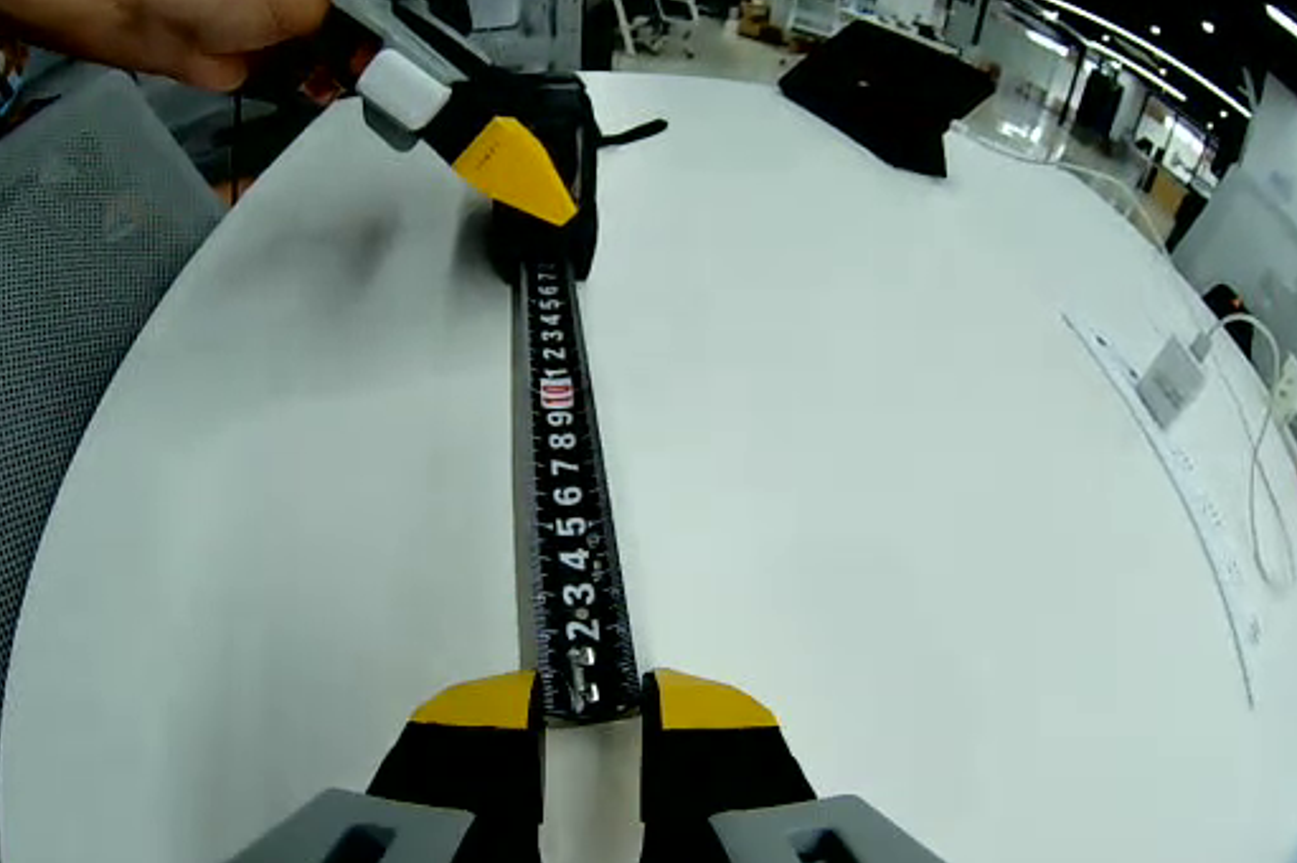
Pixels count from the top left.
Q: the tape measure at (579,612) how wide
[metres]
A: roughly 0.023 m
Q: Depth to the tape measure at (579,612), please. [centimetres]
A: roughly 12.0 cm
